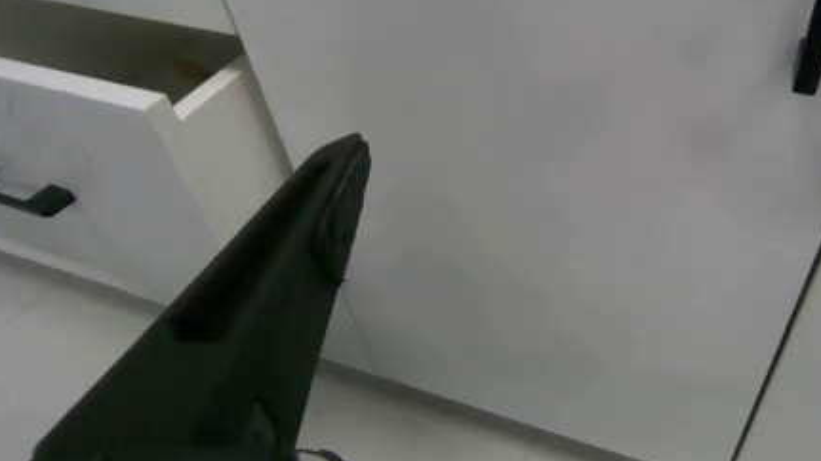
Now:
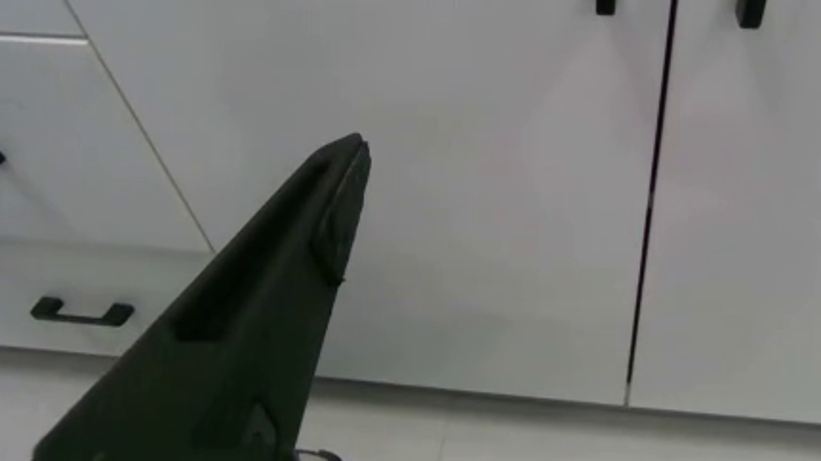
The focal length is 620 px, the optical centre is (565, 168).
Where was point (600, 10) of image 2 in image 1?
[798, 87]
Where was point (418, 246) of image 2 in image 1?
[532, 289]
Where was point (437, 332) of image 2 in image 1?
[535, 372]
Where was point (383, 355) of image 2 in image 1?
[476, 381]
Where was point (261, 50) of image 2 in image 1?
[406, 75]
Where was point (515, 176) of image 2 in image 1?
[653, 240]
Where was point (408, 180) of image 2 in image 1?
[535, 224]
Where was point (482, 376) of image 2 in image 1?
[573, 421]
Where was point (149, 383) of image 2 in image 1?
on the gripper
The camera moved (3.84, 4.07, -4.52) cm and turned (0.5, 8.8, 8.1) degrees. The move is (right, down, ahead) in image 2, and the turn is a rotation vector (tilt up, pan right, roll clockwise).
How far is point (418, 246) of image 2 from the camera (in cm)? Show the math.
Match in image 1: (532, 289)
Lens distortion: small
Without the rotation = (532, 289) rotated by (-0.5, -8.8, -8.1) degrees = (453, 307)
Parallax in y = 307 − 246 = 61 px
Pixels from centre = 307 − 168 = 139 px
Depth = (focal length × move down − pixels from centre × move ahead) ÷ parallax = (620 × 4.07 − 139 × (-4.52)) ÷ 61 = (2523.4 − (-628.28)) ÷ 61 = 3151.68 ÷ 61 = 51.7 cm
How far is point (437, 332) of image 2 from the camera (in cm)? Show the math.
Match in image 1: (535, 372)
Lens distortion: small
Without the rotation = (535, 372) rotated by (-0.5, -8.8, -8.1) degrees = (468, 390)
Parallax in y = 390 − 332 = 58 px
Pixels from centre = 390 − 168 = 222 px
Depth = (focal length × move down − pixels from centre × move ahead) ÷ parallax = (620 × 4.07 − 222 × (-4.52)) ÷ 58 = (2523.4 − (-1003.44)) ÷ 58 = 3526.84 ÷ 58 = 60.8 cm
